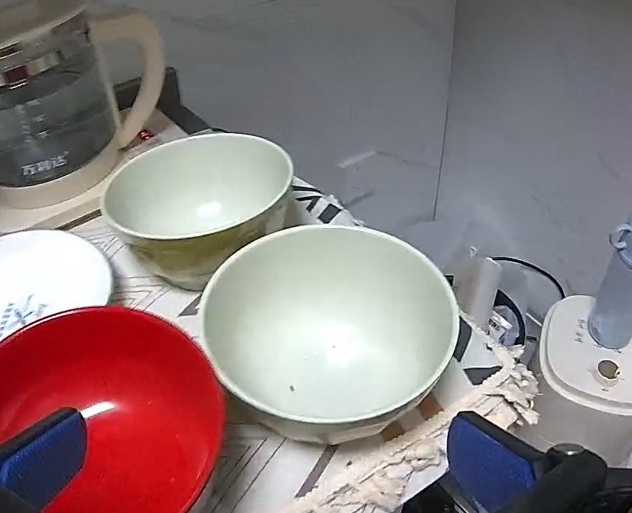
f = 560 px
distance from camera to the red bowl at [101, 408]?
32.5 cm
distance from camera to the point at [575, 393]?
65.7 cm
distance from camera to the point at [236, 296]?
35.8 cm
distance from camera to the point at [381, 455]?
33.7 cm
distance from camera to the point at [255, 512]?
30.6 cm
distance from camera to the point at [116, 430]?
31.8 cm
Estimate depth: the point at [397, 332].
37.1 cm
